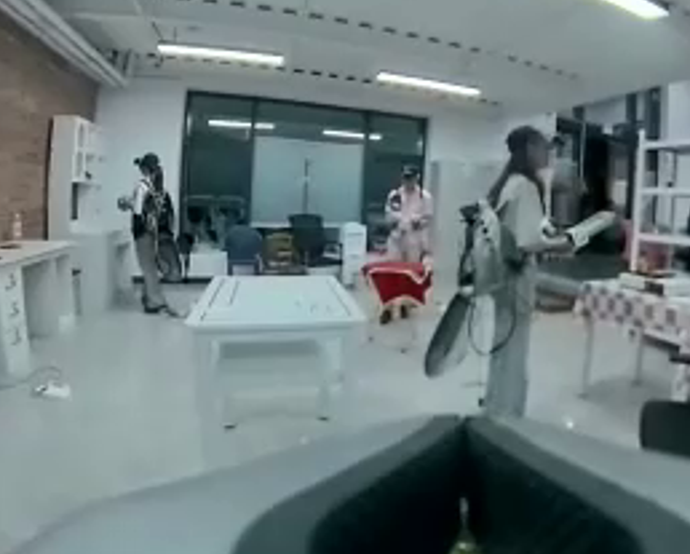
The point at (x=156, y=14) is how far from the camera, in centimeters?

313.0 cm

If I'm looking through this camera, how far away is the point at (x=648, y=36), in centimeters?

245.1 cm

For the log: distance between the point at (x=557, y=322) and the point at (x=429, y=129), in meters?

2.846 m

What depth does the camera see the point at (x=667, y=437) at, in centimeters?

99.7 cm

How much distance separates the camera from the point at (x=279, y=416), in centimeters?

226.3 cm

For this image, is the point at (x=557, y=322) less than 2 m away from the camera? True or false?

false

